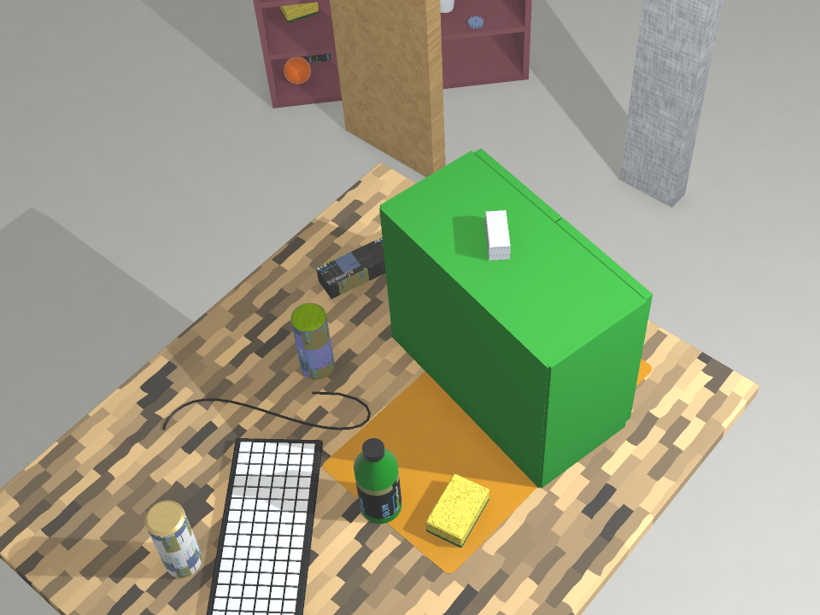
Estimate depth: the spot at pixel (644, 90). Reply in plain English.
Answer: Looks like 9.6 feet.
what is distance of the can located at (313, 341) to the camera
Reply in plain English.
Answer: The camera is 5.9 feet from the can located at (313, 341).
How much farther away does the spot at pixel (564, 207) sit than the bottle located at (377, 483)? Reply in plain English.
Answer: Depth difference is 5.0 feet.
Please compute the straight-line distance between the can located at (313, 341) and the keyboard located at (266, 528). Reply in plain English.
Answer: My estimate is 0.9 feet.
